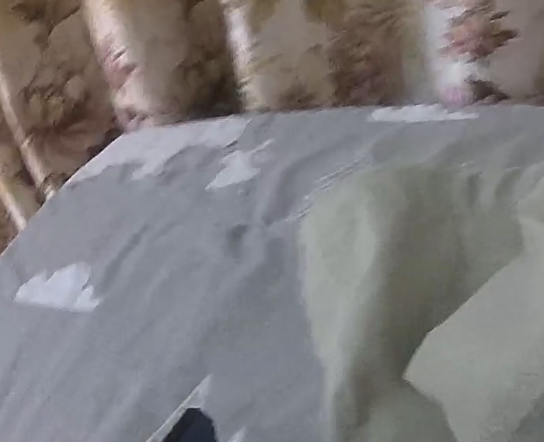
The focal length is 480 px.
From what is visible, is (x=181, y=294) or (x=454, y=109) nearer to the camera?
(x=181, y=294)

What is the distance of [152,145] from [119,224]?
0.391ft

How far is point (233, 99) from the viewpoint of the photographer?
490 millimetres

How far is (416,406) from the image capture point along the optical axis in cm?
12.8

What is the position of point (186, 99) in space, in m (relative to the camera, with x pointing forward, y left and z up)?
(0.462, 0.088, 0.120)

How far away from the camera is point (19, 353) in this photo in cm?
22.8

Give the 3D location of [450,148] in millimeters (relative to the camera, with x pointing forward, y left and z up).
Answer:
(284, -110, 47)

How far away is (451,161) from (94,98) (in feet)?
1.365

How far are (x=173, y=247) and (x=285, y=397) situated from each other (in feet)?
0.412

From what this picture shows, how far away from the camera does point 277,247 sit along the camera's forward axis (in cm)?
24.2

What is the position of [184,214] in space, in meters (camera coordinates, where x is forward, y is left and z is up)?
(0.293, 0.054, 0.005)

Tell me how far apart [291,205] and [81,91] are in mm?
365

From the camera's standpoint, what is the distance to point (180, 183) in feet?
1.074

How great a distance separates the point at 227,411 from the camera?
0.168 m

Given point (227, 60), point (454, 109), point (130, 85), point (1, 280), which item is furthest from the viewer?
point (227, 60)

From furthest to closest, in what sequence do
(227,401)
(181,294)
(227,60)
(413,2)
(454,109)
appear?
(227,60) > (413,2) > (454,109) > (181,294) > (227,401)

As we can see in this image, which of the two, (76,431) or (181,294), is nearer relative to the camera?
(76,431)

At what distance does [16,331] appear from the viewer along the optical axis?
245 millimetres

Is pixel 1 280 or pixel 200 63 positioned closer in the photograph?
pixel 1 280

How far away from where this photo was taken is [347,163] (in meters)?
0.295

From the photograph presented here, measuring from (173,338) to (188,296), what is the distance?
26mm

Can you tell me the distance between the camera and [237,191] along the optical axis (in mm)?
300

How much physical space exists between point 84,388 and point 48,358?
0.038 metres
